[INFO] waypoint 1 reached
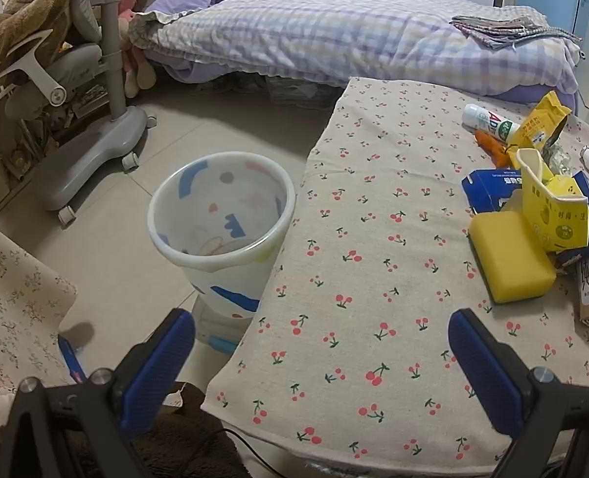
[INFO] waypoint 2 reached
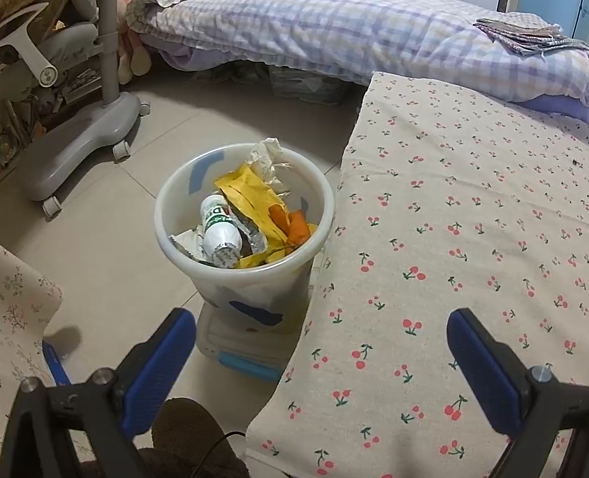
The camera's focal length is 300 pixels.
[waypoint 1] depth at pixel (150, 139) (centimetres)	108.8
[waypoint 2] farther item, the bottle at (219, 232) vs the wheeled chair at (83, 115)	wheeled chair
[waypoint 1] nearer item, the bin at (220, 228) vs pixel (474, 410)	pixel (474, 410)
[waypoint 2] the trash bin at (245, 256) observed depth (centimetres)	29.5
